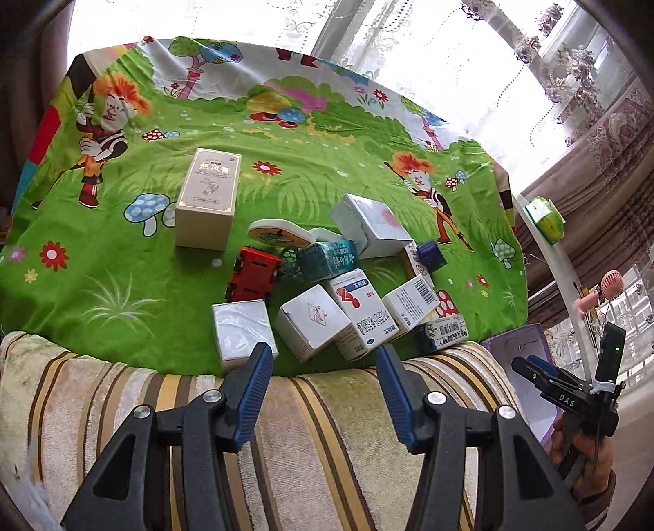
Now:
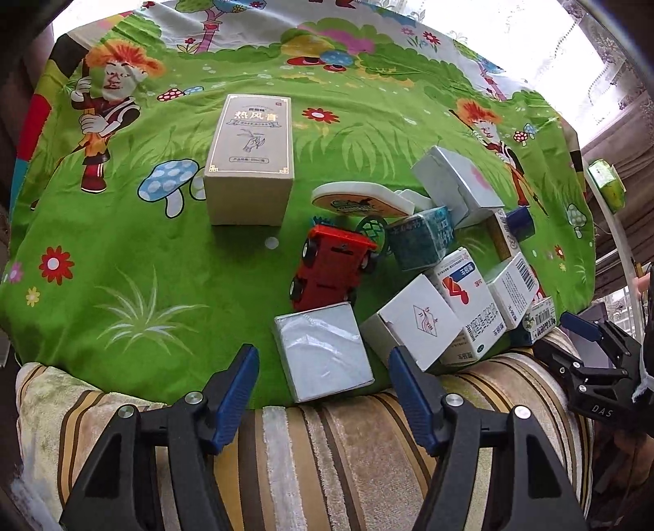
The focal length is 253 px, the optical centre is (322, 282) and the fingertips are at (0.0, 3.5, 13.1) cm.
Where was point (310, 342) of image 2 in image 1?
[233, 322]
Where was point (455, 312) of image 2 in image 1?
[346, 312]
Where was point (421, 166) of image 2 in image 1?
[336, 210]
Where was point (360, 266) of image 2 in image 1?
[272, 276]
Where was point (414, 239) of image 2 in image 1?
[313, 259]
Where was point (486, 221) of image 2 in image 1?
[399, 254]
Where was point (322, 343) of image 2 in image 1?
[241, 324]
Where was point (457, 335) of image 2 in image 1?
[346, 328]
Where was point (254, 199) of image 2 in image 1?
[206, 229]
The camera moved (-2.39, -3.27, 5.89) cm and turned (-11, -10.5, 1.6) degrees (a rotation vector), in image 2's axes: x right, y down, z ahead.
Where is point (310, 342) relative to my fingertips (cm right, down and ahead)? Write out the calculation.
In image 1: (233, 322)
Lens distortion: small
Without the rotation = (233, 322) rotated by (11, 10.5, -1.6) degrees = (284, 274)
Disparity in y = 274 − 342 = -68 px
Pixels from centre = 274 − 282 = -8 px
Depth = (focal length × move down − pixels from centre × move ahead) / disparity = (253 × (-3.27) − (-8) × 5.89) / (-68) = (-827.31 − (-47.12)) / (-68) = -780.19 / (-68) = 11.5 cm
Right of the camera = (x − centre x) × depth / focal length = (310 − 322) × 11.5 / 253 = -0.5 cm
Down from the camera = (y − centre y) × depth / focal length = (342 − 282) × 11.5 / 253 = 2.7 cm
Offset = (right, down, depth) − fingertips = (-0.5, 2.7, 11.5) − (0.0, 3.5, 13.1) = (-0.5, -0.8, -1.6) cm
Would the fingertips close on that exact spot? maybe
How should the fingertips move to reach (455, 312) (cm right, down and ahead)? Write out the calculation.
In image 1: (346, 312)
Lens distortion: too large to triangulate
Depth ≈ 13.5 cm
Right of the camera ≈ 8.0 cm
Down from the camera ≈ 1.8 cm
Offset = (right, down, depth) − fingertips = (8.0, 1.8, 13.5) − (0.0, 3.5, 13.1) = (8.0, -1.7, 0.4) cm
Would the fingertips close on that exact spot? no
